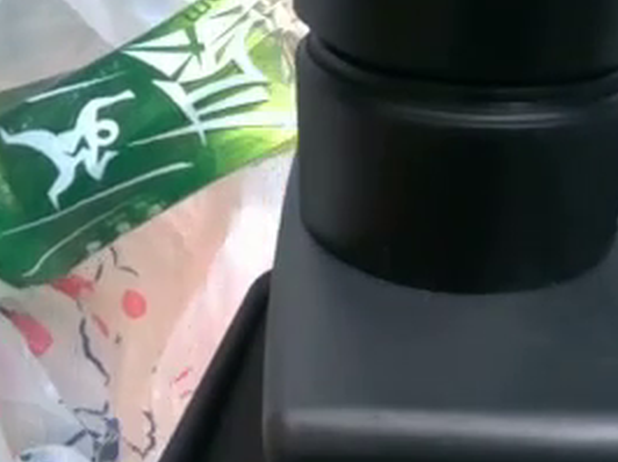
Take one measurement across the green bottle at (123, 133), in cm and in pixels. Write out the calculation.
Real span ≈ 5.6 cm
Opposite edges: (93, 66), (160, 212)
Span in pixels = √((160 − 93)² + (212 − 66)²) = 161 px
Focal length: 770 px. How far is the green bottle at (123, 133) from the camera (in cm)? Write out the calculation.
Depth = focal length × real span / span in pixels = 770 × 5.6 / 161 = 26.8 cm
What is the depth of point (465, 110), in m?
0.06
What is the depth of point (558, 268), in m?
0.07
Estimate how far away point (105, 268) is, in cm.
37.8
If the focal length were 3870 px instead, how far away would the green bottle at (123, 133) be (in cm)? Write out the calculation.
Depth = focal length × real span / span in pixels = 3870 × 5.6 / 161 = 134.6 cm
